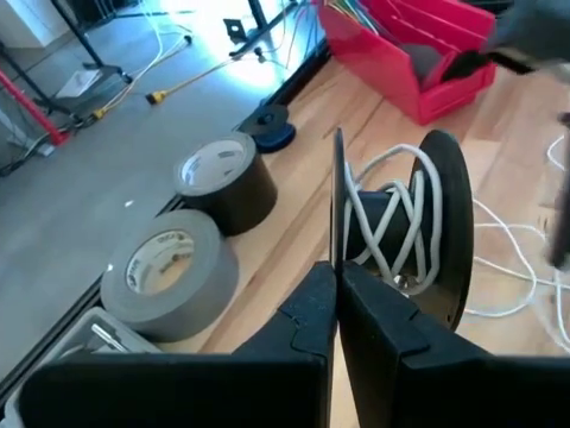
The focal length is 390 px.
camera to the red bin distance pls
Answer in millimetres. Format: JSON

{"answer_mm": 522}

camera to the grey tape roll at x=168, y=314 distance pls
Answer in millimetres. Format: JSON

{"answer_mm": 354}

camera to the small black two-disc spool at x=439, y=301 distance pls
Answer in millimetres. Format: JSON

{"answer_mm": 122}

